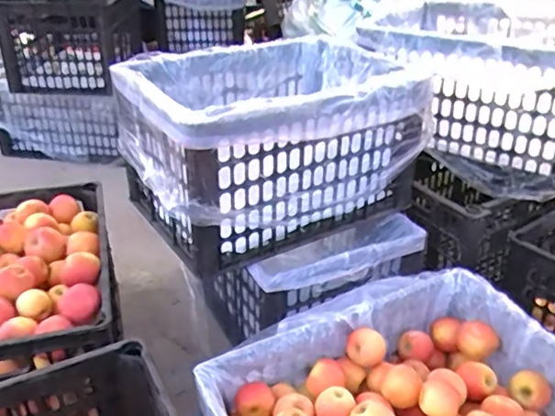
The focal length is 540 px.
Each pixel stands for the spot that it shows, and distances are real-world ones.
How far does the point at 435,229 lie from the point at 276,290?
411 millimetres

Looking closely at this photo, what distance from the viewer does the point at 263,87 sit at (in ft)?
3.832

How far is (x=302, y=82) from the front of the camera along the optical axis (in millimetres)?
1227

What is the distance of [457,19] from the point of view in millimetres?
1333

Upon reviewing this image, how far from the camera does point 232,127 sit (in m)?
0.785

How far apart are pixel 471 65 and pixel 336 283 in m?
0.499

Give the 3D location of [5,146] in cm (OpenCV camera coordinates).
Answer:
(-96.4, -22.0, 192.6)

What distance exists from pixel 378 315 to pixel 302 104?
353 millimetres

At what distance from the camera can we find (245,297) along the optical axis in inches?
40.94

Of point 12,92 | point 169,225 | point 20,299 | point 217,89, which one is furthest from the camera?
point 12,92

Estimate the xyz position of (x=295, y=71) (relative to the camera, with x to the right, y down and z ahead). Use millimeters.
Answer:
(41, -303, 1205)

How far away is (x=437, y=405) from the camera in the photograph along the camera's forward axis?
28.02 inches

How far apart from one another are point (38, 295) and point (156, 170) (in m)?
0.281

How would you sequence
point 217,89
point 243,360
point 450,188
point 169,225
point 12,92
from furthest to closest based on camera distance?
point 12,92, point 450,188, point 217,89, point 169,225, point 243,360

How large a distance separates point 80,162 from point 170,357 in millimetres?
1034

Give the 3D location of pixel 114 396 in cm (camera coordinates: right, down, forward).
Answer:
(-24.4, 28.2, 81.1)

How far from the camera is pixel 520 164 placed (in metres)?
1.088

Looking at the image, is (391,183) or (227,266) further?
(391,183)

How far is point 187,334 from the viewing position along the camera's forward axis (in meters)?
1.202

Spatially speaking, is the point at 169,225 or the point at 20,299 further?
the point at 169,225

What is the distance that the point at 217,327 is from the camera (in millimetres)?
1195

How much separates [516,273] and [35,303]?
864mm

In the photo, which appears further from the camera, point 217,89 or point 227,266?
point 217,89
